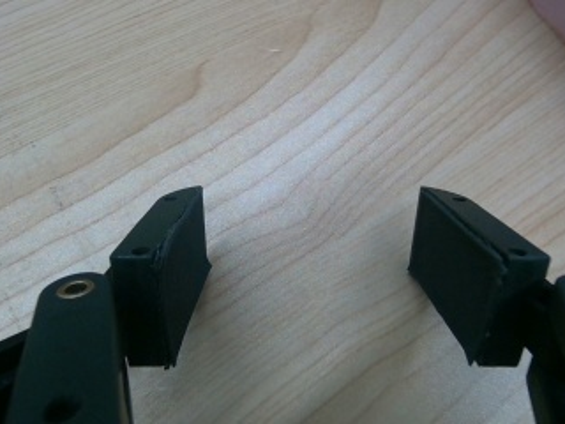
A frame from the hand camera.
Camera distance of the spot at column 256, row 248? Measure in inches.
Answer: Around 4.3 in.
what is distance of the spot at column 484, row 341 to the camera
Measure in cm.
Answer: 7.0 cm.
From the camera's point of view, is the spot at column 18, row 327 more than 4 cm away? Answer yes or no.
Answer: Yes
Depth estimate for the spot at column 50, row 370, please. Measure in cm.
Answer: Depth: 5.0 cm.
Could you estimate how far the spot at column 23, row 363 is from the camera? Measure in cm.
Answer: The camera is 5.1 cm from the spot at column 23, row 363.
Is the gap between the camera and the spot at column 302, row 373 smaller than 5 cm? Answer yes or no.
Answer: No
